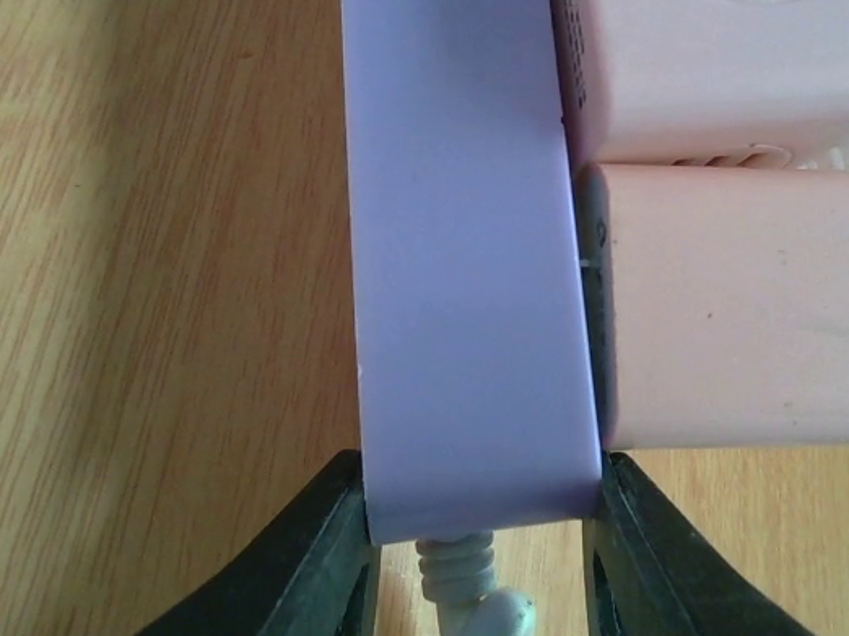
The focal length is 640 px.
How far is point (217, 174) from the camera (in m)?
0.117
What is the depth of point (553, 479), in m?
0.080
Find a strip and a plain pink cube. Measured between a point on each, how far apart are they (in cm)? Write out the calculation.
Strip: pixel (461, 202), depth ≈ 8.4 cm
Plain pink cube: pixel (745, 308), depth ≈ 8.5 cm
Offset across the image ≈ 4.1 cm
Depth offset = 8.5 - 8.4 = 0.1 cm
Distance = √(offset across the image² + depth offset²) = √(4.1² + 0.1²) = 4.1 cm
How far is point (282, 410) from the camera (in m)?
0.116
